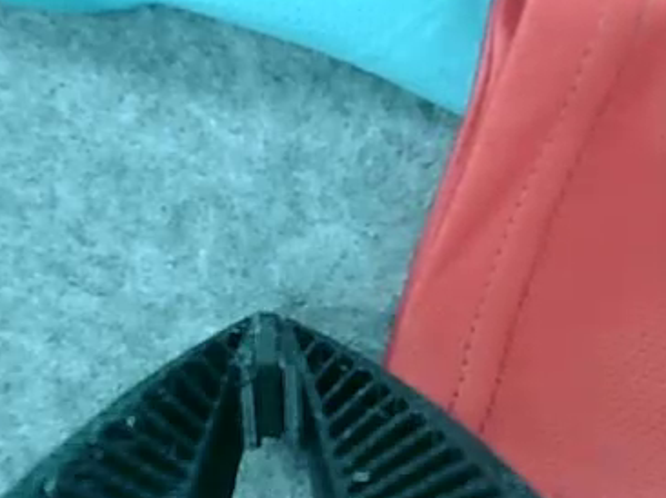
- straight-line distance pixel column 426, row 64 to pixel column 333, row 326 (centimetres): 4.3
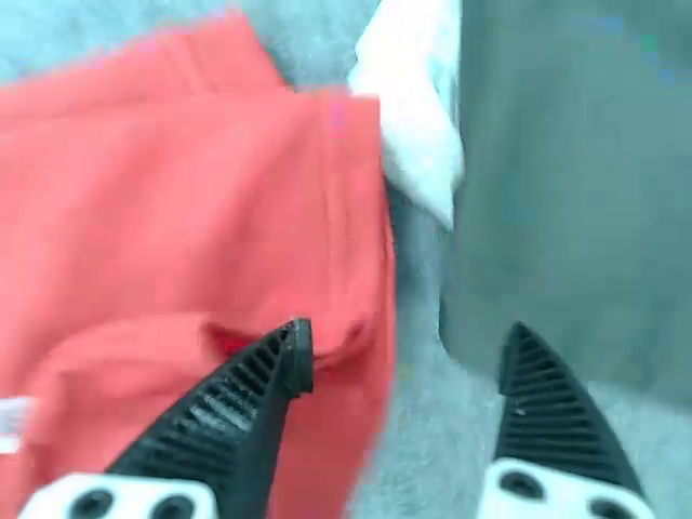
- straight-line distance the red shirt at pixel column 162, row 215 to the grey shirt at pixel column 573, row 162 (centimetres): 15.9
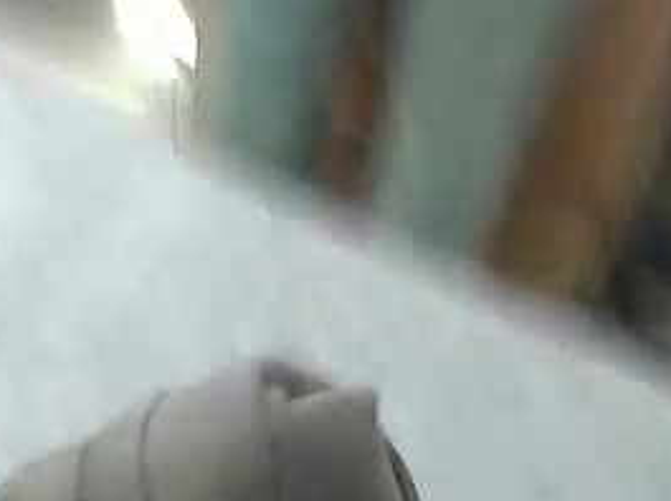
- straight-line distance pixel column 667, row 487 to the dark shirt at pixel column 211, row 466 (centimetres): 35.6
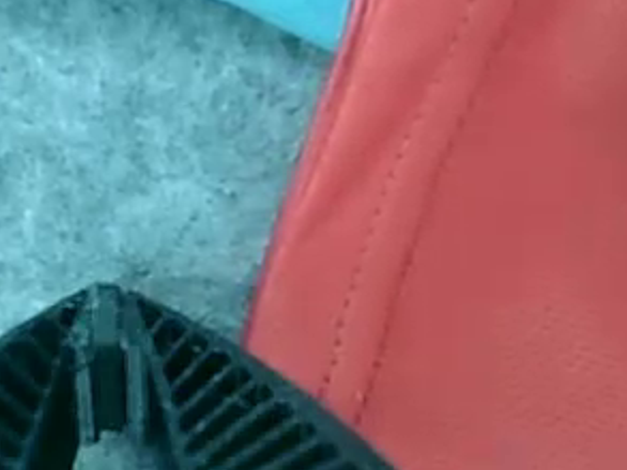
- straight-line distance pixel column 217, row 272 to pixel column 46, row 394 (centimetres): 3.3
